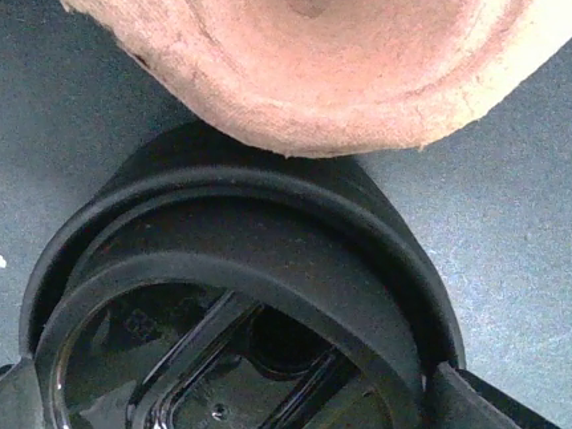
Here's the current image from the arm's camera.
the black lid at (231, 423) fingertip range:
0.9 cm
